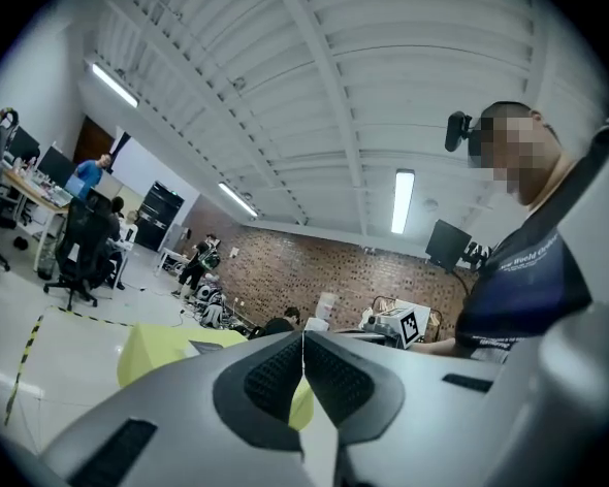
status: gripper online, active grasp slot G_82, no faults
Judging from the image, how far is the spot located at [168, 348] from pixel [375, 129] (m)? Leave out the unit. -> 2.31
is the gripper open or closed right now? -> It looks closed, with the two dark finger pads meeting at the middle.
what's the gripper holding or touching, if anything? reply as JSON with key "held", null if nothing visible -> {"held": null}
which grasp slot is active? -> Slot G_82
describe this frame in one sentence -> A fisheye view over a gripper in a lab-like room with a brick wall, desks, several people, and a man at right wearing a head-mounted device.
